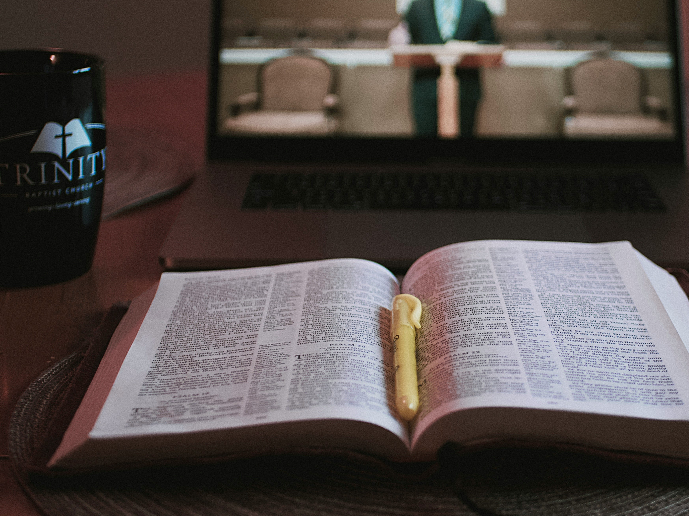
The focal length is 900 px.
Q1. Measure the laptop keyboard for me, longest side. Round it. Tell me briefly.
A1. About 11 inches, I think.

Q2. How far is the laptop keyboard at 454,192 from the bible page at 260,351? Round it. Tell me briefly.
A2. ~10 inches

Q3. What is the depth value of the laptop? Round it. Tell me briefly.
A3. Its depth is about 27 inches.

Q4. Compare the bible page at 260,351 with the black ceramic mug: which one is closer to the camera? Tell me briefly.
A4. The bible page is closer to the camera.

